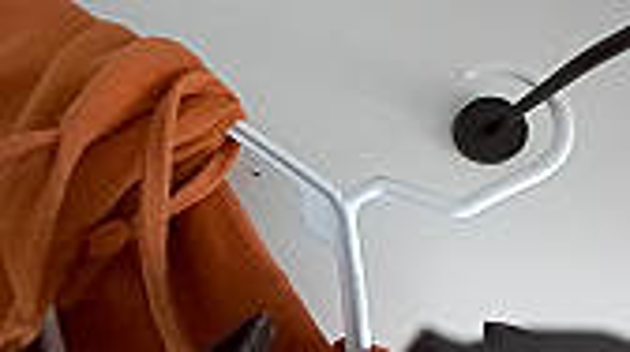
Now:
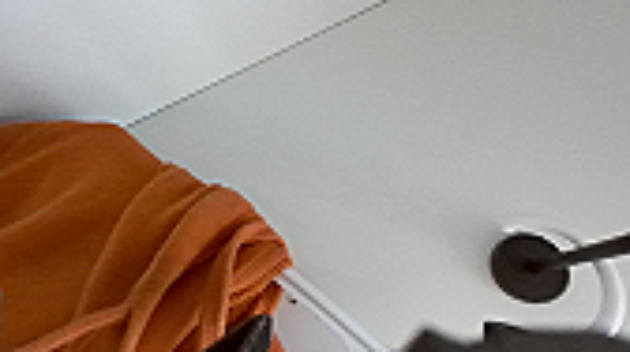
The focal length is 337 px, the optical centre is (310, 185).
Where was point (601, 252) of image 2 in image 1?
[553, 86]
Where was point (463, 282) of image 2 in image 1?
[423, 147]
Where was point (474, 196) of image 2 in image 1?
[440, 62]
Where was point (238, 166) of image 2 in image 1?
[190, 36]
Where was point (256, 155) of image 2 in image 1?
[210, 23]
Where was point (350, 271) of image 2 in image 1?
[312, 140]
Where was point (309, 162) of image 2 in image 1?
[268, 30]
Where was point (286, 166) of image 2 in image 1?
[243, 35]
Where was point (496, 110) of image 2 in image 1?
out of view
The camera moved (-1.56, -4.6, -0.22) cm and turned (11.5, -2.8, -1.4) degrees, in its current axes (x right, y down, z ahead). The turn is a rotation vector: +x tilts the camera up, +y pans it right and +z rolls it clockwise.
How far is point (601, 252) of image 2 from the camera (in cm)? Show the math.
In image 1: (553, 86)
Lens distortion: small
Without the rotation = (553, 86) rotated by (-11.5, 2.8, 1.4) degrees = (571, 160)
Parallax in y = 160 - 252 = -92 px
Pixels from centre = 160 - 185 = -25 px
Depth = (focal length · move down - pixels from centre · move ahead) / parallax = (337 · (-4.6) - (-25) · (-0.22)) / (-92) = (-1550.2 - 5.5) / (-92) = -1555.7 / (-92) = 16.9 cm
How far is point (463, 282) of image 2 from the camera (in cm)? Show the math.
In image 1: (423, 147)
Lens distortion: small
Without the rotation = (423, 147) rotated by (-11.5, 2.8, 1.4) degrees = (442, 218)
Parallax in y = 218 - 282 = -64 px
Pixels from centre = 218 - 185 = 33 px
Depth = (focal length · move down - pixels from centre · move ahead) / parallax = (337 · (-4.6) - 33 · (-0.22)) / (-64) = (-1550.2 - (-7.26)) / (-64) = -1542.94 / (-64) = 24.1 cm
